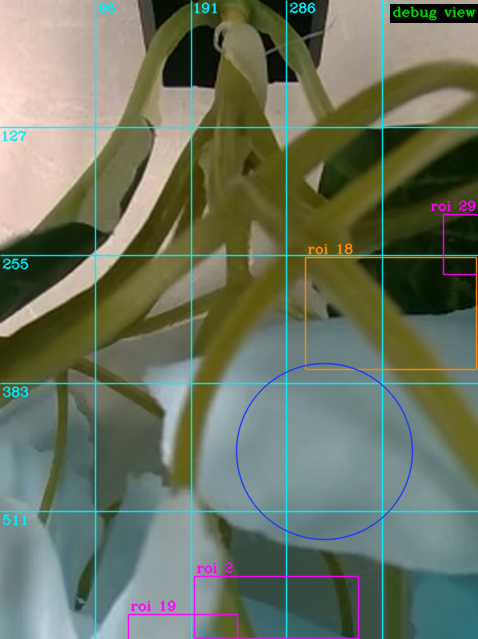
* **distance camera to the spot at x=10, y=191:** 12.1cm
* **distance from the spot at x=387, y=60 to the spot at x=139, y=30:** 4.0cm
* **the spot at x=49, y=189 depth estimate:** 12.0cm
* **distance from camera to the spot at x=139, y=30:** 12.6cm
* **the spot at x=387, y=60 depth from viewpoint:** 12.4cm
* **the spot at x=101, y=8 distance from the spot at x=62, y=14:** 0.6cm
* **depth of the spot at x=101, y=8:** 12.7cm
